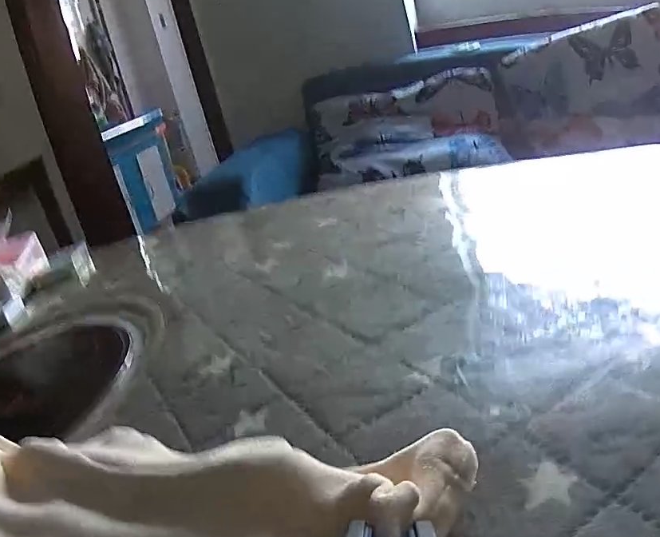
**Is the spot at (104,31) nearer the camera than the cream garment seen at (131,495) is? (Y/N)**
N.

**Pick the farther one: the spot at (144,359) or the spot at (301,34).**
spot at (301,34)

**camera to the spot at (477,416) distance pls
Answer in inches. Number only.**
9.3

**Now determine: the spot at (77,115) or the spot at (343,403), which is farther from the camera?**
spot at (77,115)

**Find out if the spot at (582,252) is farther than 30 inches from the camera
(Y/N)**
N.

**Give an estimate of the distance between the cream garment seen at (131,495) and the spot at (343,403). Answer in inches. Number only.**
4.5

